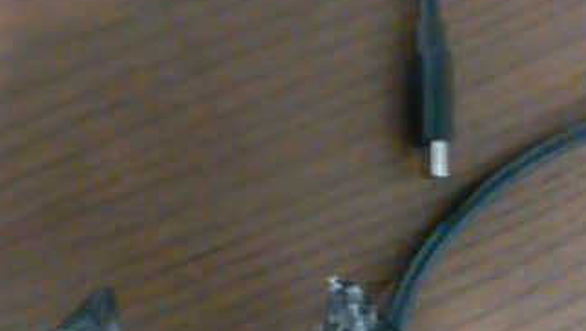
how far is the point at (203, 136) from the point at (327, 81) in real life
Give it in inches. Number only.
1
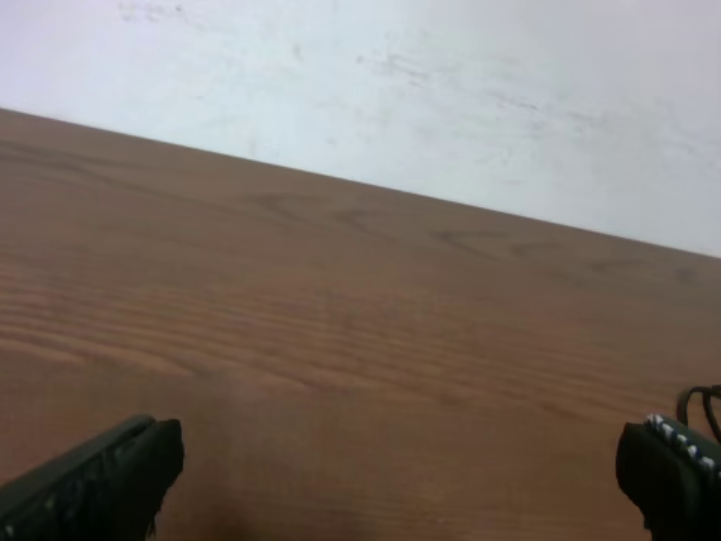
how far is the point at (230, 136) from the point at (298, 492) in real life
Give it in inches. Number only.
17
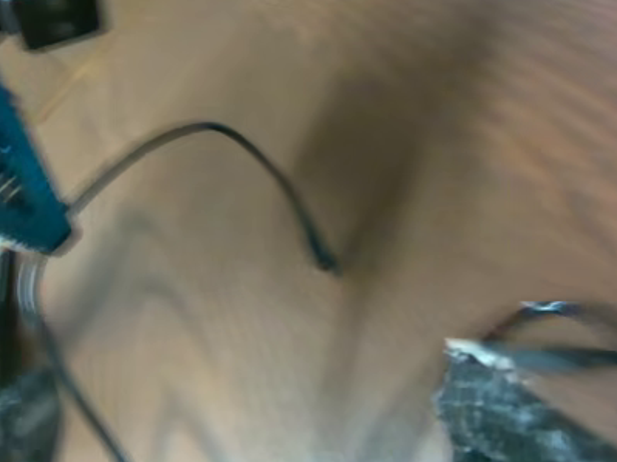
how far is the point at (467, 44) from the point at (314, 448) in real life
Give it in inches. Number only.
10
